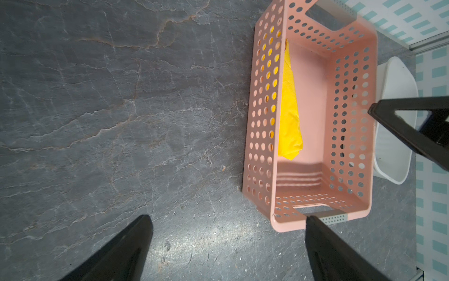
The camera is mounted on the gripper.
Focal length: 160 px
In a straight line, how far is the pink basket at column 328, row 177 from the fingertips?
(A) 158 mm
(B) 309 mm
B
